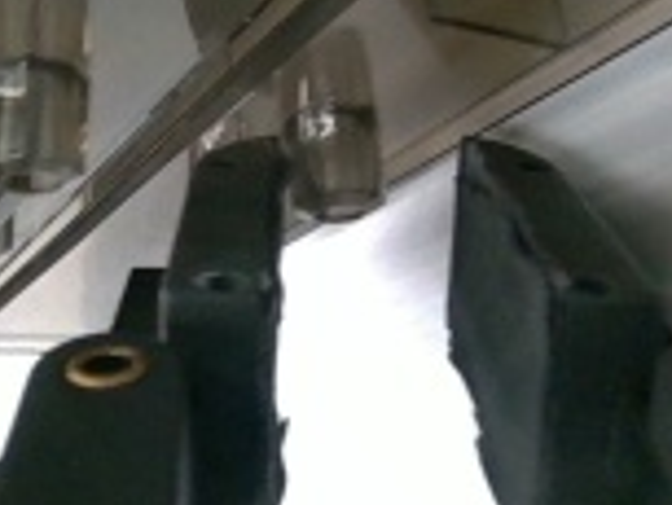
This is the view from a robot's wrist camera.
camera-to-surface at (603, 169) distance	3.7 in
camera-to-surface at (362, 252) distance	5.2 in
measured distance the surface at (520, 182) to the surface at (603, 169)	0.4 in
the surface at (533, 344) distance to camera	2.9 in
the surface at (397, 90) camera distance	3.4 in
